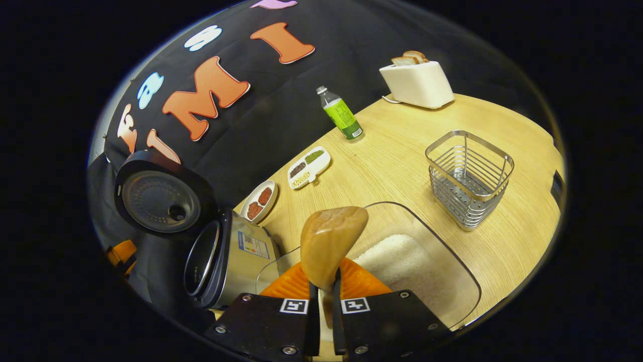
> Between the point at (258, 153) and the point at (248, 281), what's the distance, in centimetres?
About 59.4 cm
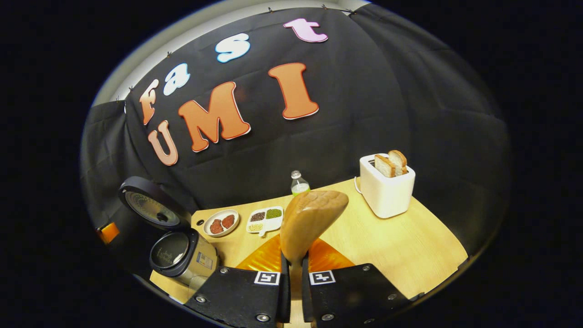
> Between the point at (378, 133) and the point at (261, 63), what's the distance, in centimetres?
About 66.6 cm
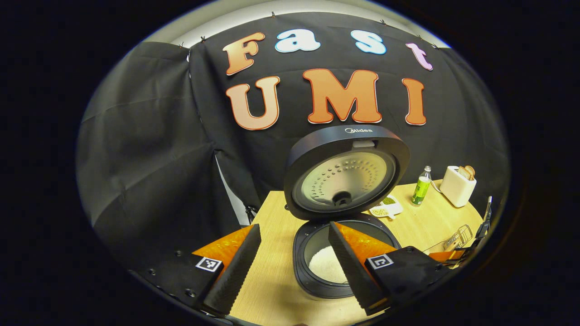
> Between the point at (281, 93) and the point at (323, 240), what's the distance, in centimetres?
About 71.3 cm
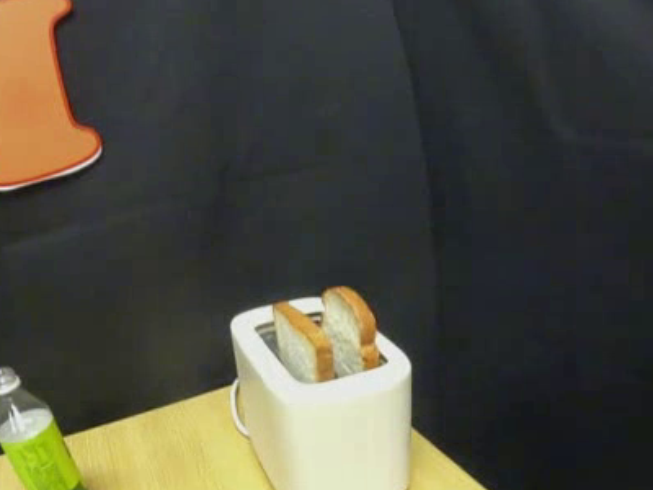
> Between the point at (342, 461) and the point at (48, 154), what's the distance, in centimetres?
About 52.0 cm
